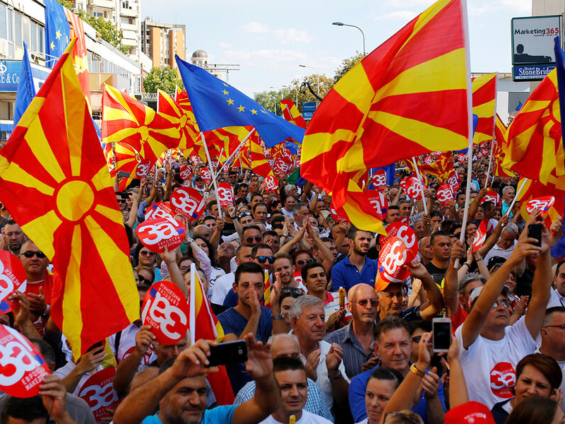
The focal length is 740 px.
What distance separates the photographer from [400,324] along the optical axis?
16.1ft

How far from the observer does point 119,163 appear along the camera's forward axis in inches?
646

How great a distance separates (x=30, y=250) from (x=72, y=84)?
1.80 metres

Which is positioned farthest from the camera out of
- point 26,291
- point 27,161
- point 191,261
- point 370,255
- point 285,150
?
point 285,150

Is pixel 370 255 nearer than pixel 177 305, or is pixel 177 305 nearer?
pixel 177 305

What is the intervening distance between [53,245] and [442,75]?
3.56m

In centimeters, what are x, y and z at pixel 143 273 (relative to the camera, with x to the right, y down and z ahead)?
(-134, 59, 707)

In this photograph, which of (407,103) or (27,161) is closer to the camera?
(27,161)

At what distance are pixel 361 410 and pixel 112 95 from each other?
12.9 metres

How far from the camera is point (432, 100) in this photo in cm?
640

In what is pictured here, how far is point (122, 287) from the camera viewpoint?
519 cm

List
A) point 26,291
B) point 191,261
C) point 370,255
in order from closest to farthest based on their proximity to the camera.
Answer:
point 26,291, point 191,261, point 370,255

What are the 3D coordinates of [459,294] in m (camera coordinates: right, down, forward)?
(1.44, 0.67, 5.96)

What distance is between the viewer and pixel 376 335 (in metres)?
5.08

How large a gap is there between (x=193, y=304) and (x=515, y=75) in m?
17.8

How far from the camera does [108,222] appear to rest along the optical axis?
17.6 feet

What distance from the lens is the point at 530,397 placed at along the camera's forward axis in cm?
378

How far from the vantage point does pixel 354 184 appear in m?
7.02

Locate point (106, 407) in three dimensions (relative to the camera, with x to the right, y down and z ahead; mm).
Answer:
(-1176, 1308, 4940)

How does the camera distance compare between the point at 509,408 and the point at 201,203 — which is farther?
the point at 201,203

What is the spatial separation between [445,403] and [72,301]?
103 inches

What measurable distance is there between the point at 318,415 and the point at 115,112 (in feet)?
41.6

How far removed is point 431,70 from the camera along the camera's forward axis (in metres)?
6.49
